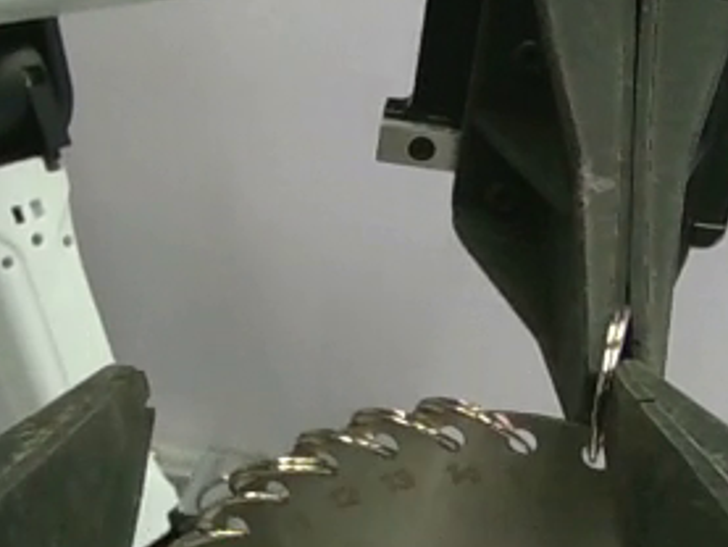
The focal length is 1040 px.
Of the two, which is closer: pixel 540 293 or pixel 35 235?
pixel 540 293

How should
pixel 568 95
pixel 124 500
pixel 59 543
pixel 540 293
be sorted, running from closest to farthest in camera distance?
pixel 59 543, pixel 124 500, pixel 568 95, pixel 540 293

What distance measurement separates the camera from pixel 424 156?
230mm

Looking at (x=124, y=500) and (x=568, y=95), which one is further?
(x=568, y=95)

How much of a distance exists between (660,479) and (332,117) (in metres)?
0.621

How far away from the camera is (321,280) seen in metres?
0.773

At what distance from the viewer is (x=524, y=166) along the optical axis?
19.5 cm

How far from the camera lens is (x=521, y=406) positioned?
782 millimetres

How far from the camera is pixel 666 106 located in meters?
0.168

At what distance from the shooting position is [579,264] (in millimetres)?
161

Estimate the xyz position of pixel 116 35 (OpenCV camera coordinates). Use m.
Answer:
(-0.172, -0.167, 0.727)

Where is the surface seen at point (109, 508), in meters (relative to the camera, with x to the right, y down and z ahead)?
(-0.032, 0.030, 0.133)

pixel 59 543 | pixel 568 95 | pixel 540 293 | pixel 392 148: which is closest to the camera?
pixel 59 543

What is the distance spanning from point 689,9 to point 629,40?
0.040 feet

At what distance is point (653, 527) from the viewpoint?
0.121 metres

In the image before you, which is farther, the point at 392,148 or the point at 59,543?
the point at 392,148

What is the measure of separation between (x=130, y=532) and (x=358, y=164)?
1.963 feet

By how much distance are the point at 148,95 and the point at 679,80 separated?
613 mm

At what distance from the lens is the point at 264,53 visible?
712 millimetres

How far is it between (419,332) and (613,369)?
0.623m

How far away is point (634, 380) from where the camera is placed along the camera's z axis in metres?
0.134

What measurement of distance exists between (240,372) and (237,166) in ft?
0.554

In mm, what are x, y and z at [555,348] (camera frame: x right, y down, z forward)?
(32, 12, 172)
